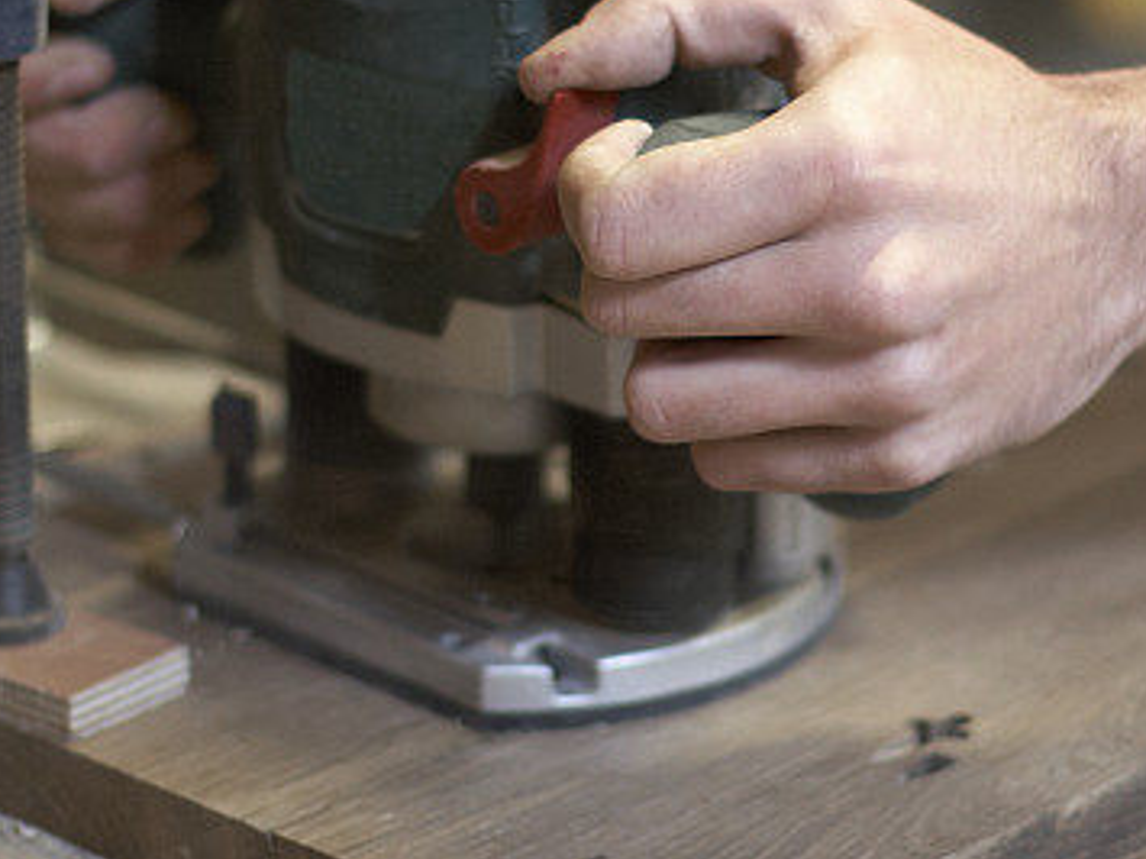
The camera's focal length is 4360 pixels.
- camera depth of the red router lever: 102.5 cm
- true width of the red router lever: 2.2 cm
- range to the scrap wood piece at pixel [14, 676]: 109.2 cm
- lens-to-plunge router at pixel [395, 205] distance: 107.1 cm
